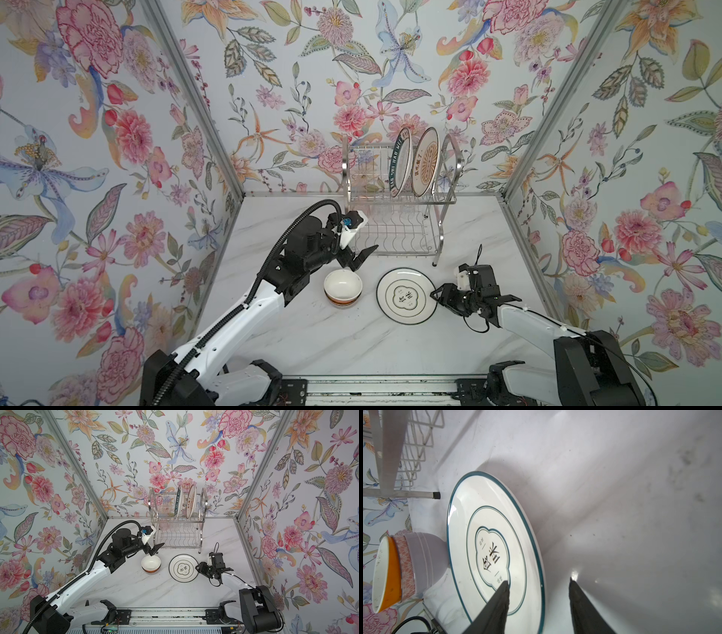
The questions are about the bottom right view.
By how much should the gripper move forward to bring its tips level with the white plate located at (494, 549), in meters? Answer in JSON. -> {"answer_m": 0.061}
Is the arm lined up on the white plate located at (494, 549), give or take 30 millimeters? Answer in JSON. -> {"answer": false}
